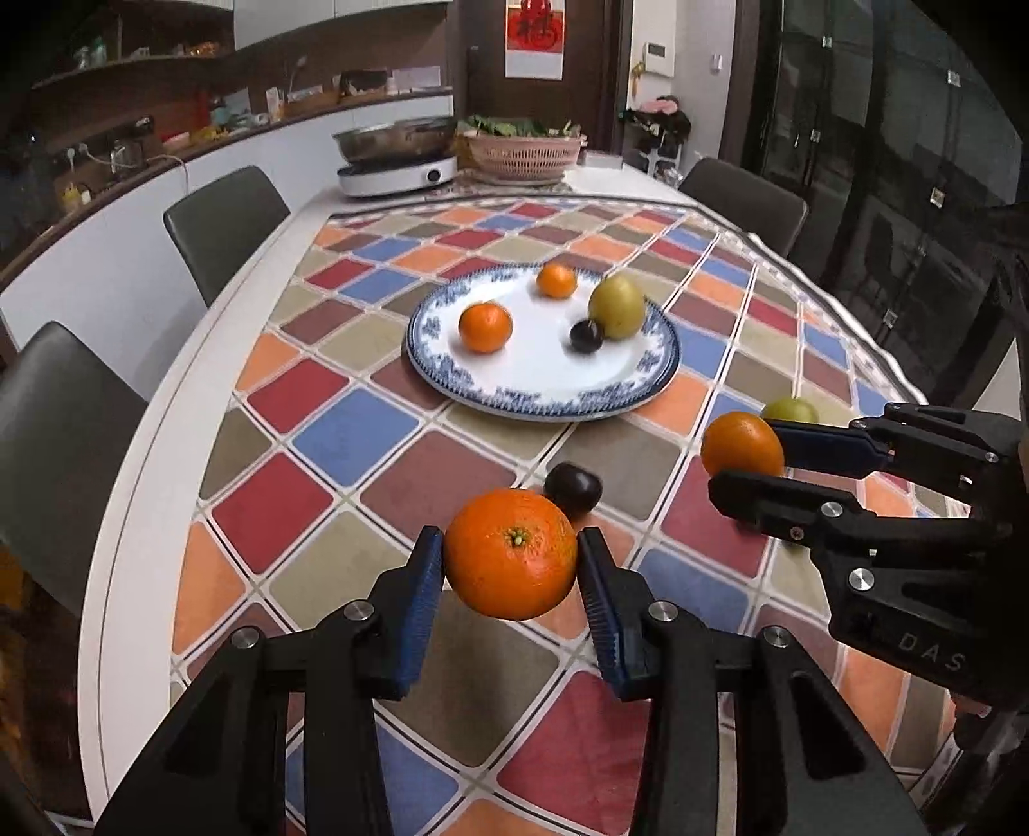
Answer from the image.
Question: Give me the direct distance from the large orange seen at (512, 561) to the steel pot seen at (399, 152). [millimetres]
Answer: 749 mm

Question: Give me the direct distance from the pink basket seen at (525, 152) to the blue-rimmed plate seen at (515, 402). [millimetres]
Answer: 590 mm

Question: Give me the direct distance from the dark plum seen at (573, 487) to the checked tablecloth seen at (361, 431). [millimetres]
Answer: 142 mm

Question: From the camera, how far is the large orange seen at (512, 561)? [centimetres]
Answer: 10.2 cm

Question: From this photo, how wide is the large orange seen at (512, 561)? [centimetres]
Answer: 3.8 cm

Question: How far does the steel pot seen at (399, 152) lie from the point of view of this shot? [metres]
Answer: 0.564 m

